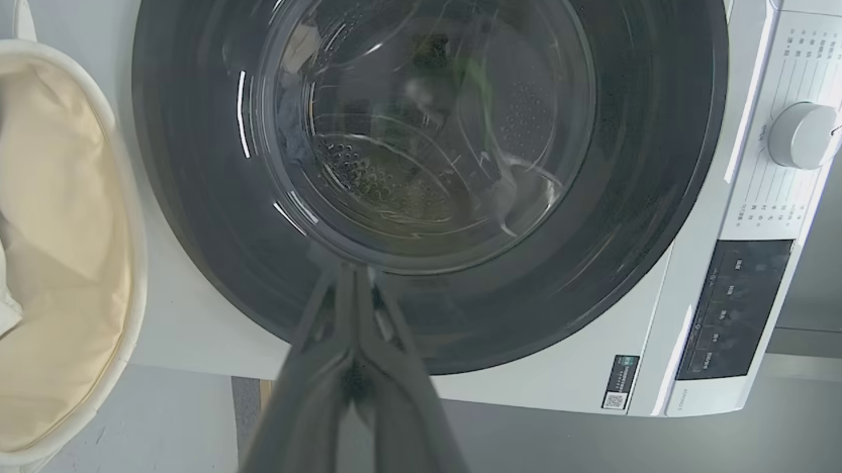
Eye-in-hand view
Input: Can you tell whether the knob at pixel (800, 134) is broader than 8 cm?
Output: Nope
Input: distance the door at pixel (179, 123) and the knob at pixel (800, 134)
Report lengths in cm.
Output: The Euclidean distance from the door at pixel (179, 123) to the knob at pixel (800, 134) measures 54.7 cm.
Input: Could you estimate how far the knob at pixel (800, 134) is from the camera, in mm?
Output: The distance from the camera to the knob at pixel (800, 134) is 420 mm.
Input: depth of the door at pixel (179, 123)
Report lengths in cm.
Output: From the lens, the door at pixel (179, 123) is about 42.2 cm away.
